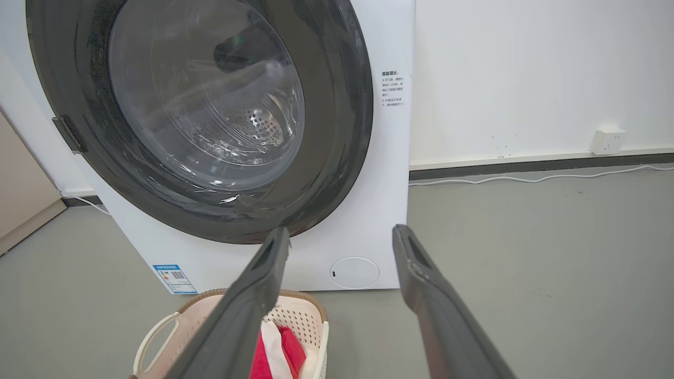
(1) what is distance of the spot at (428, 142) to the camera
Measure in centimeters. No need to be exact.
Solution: Estimated at 84 centimeters.
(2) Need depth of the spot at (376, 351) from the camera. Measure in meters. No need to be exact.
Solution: About 0.48 meters from the camera.
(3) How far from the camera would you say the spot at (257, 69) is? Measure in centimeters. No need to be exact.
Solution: That's 36 centimeters.
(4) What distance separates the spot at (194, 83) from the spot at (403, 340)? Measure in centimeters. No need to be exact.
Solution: Somewhere around 58 centimeters.
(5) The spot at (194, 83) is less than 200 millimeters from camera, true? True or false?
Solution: False
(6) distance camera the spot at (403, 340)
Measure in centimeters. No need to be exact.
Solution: The depth is 49 centimeters.
